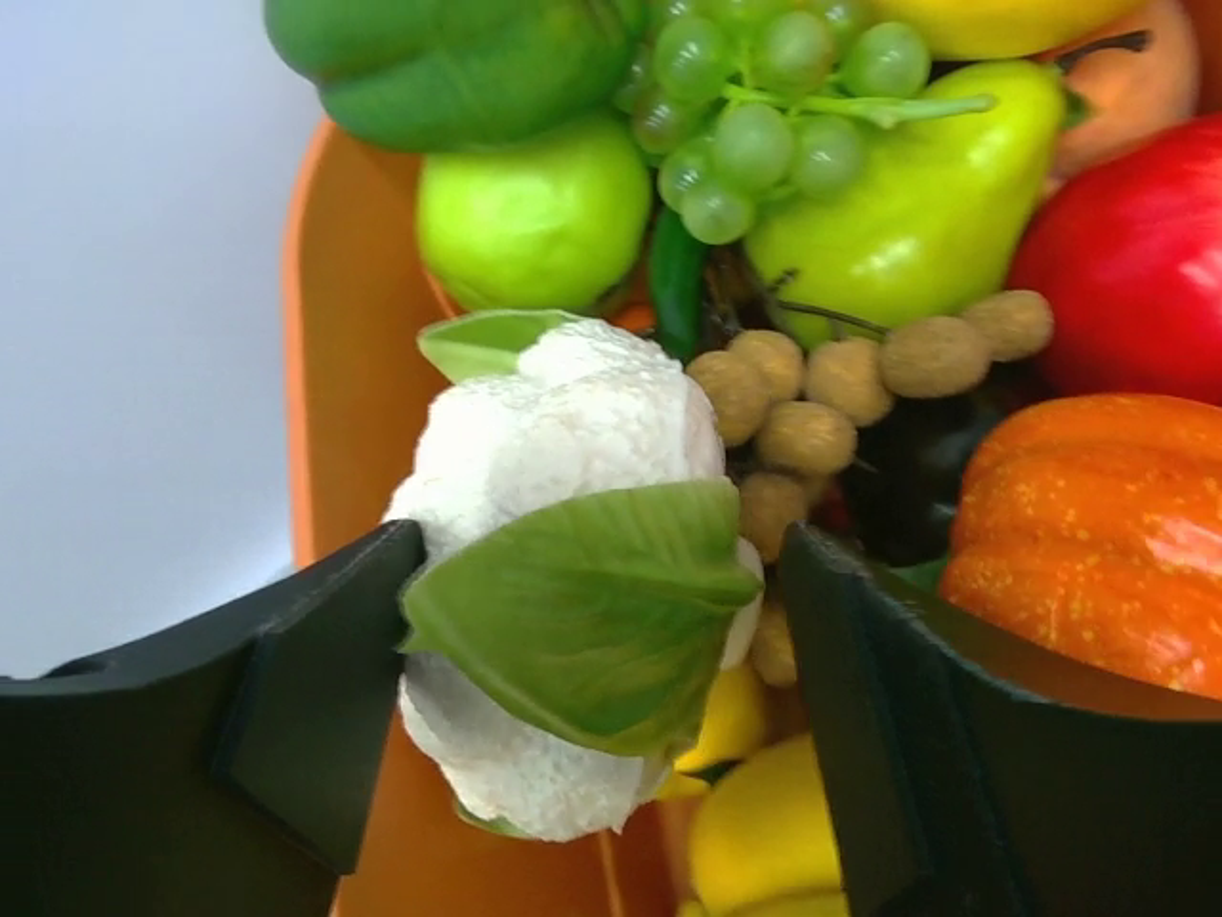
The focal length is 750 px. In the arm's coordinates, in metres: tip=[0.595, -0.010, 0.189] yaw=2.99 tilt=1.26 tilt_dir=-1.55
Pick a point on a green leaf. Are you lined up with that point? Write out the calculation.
Green leaf: pixel (587, 616)
Spot straight below the gripper: (599, 547)
Gap right in the image: about 0.013 m
Gap up in the image: about -0.017 m
Image right, in the arm's axes = (cos(yaw), sin(yaw)) = (cos(2.99), sin(2.99)) = (-0.989, 0.151)
Image up, in the arm's axes = (-sin(yaw), cos(yaw)) = (-0.151, -0.989)
Move = gap right * image right + gap up * image up = 0.013 * (-0.989, 0.151) + (-0.017) * (-0.151, -0.989) = (-0.010, 0.019) m
Goal = tip + move = (0.595, -0.010) + (-0.010, 0.019) = (0.585, 0.009) m
Distance to move = sqrt((-0.010)^2 + 0.019^2) = 0.021 m
Lined up (within 0.02 m)? 0.021 >= 0.02, so no
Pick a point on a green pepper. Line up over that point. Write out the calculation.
Green pepper: pixel (413, 75)
Spot straight below the gripper: (599, 547)
Gap right in the image: about -0.035 m
Gap up in the image: about 0.112 m
Image right, in the arm's axes = (cos(yaw), sin(yaw)) = (cos(2.99), sin(2.99)) = (-0.989, 0.151)
Image up, in the arm's axes = (-sin(yaw), cos(yaw)) = (-0.151, -0.989)
Move = gap right * image right + gap up * image up = -0.035 * (-0.989, 0.151) + 0.112 * (-0.151, -0.989) = (0.018, -0.116) m
Goal = tip + move = (0.595, -0.010) + (0.018, -0.116) = (0.613, -0.126) m
Distance to move = sqrt(0.018^2 + (-0.116)^2) = 0.117 m
Lined up before moving (within 0.02 m)? 0.117 >= 0.02, so no
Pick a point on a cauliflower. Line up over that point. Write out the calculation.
Cauliflower: pixel (596, 411)
Spot straight below the gripper: (599, 547)
Gap right in the image: about 0.010 m
Gap up in the image: about 0.020 m
Image right, in the arm's axes = (cos(yaw), sin(yaw)) = (cos(2.99), sin(2.99)) = (-0.989, 0.151)
Image up, in the arm's axes = (-sin(yaw), cos(yaw)) = (-0.151, -0.989)
Move = gap right * image right + gap up * image up = 0.010 * (-0.989, 0.151) + 0.020 * (-0.151, -0.989) = (-0.013, -0.018) m
Goal = tip + move = (0.595, -0.010) + (-0.013, -0.018) = (0.582, -0.028) m
Distance to move = sqrt((-0.013)^2 + (-0.018)^2) = 0.022 m
Lined up before moving (within 0.02 m)? 0.022 >= 0.02, so no
